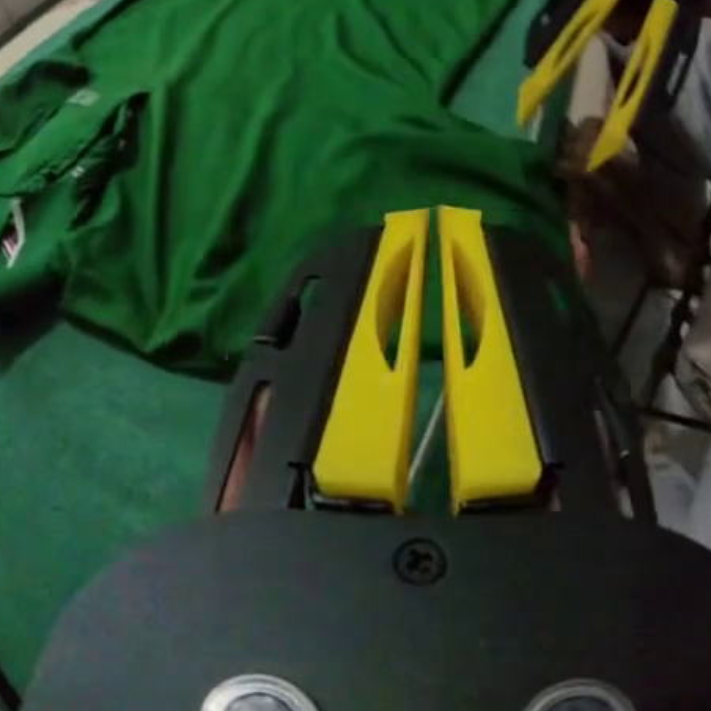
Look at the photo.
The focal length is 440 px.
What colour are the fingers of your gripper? Yellow
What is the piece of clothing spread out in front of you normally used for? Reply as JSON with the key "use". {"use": "wearing on the upper body"}
Tell me if the green polo shirt at 304,115 is nearer to the camera than 30 cm. no
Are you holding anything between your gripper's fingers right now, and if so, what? No, nothing appears to be held
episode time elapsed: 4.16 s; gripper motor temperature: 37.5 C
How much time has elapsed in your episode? 4.16 s
Say how far point 315,134 is from the green polo shirt at 304,115. [centimetres] I get 3.8 cm.
